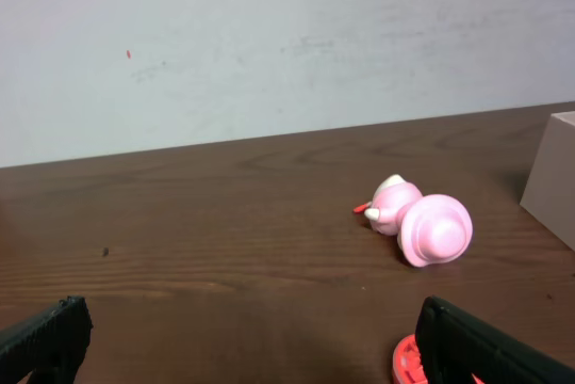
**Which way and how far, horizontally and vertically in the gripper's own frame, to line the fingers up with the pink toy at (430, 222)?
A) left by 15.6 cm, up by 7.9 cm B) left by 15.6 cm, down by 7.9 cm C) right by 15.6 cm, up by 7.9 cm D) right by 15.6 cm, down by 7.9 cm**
D

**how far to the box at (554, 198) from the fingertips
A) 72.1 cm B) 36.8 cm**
B

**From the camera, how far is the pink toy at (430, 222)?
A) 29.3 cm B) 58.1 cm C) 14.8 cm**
A

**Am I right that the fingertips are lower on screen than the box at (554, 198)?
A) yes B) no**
A

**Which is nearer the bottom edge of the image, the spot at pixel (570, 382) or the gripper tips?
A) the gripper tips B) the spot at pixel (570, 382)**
B

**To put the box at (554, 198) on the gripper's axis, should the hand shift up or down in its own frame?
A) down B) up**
A

